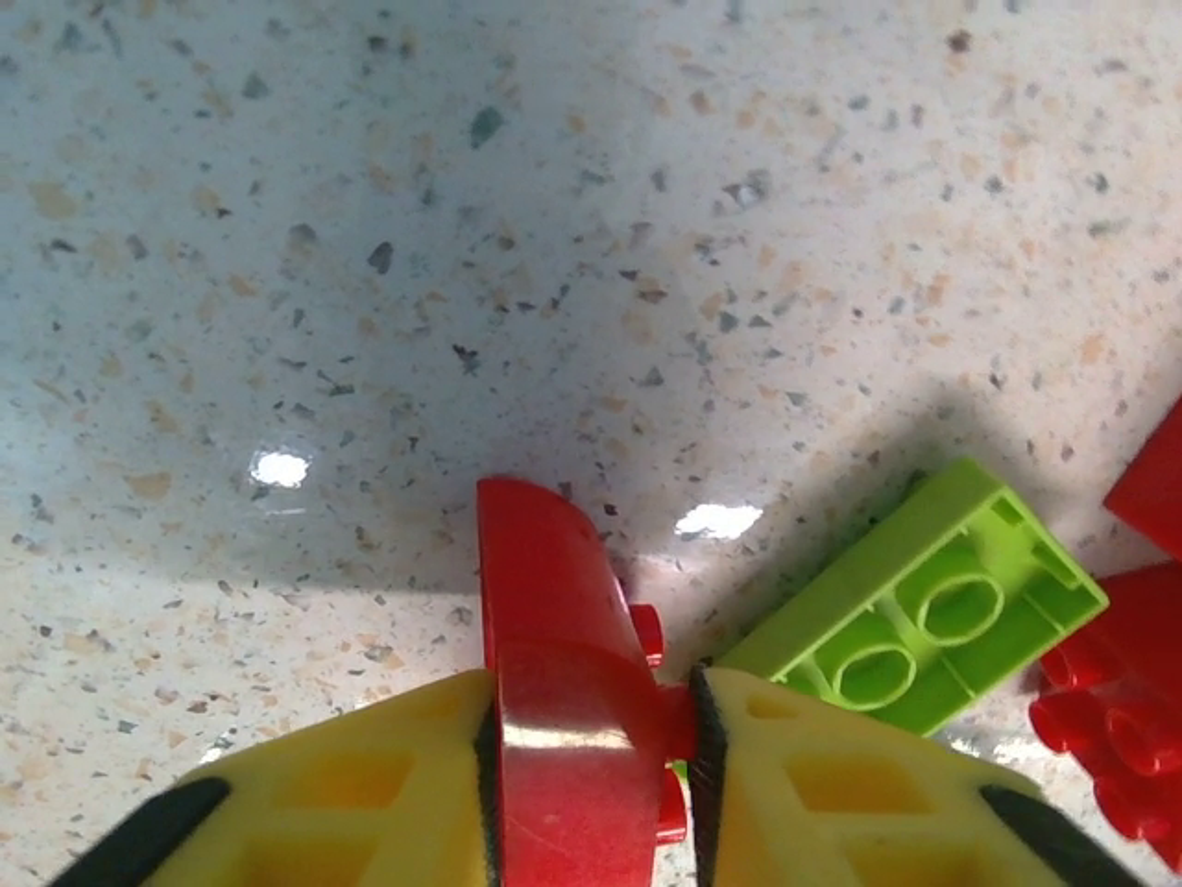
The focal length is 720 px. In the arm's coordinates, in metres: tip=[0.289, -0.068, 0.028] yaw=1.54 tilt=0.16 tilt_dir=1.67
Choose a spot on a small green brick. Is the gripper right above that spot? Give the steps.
Small green brick: at (957, 590)
Going straight down, the gripper lands at: (600, 706)
Error right in the picture ≈ 0.055 m
Error up in the picture ≈ 0.006 m
Picture right, in the arm's axes = (cos(yaw), sin(yaw)) = (cos(1.54), sin(1.54)) = (0.031, 1.000)
Picture up, in the arm's axes = (-sin(yaw), cos(yaw)) = (-1.000, 0.031)
Move = error right × picture right + error up × picture up = 0.055 × (0.031, 1.000) + 0.006 × (-1.000, 0.031) = (-0.004, 0.055) m
New position = tip + move = (0.289, -0.068) + (-0.004, 0.055) = (0.285, -0.013) m
Length of the move = √((-0.004)² + 0.055²) = 0.055 m
Lined up (within 0.02 m)? 0.055 ≥ 0.02, so no
